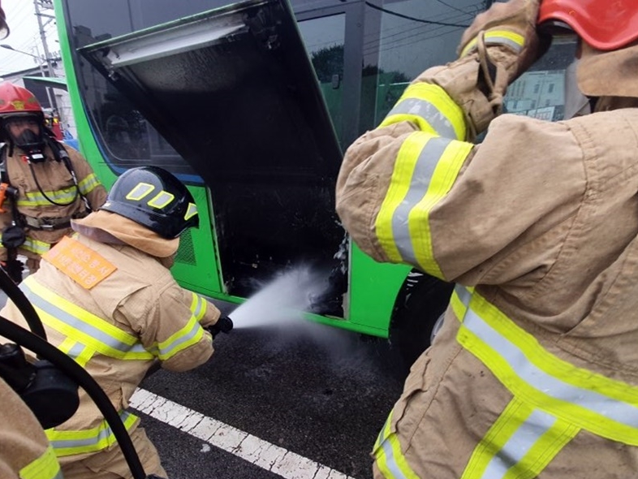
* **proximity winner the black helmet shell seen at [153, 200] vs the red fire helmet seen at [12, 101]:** the black helmet shell
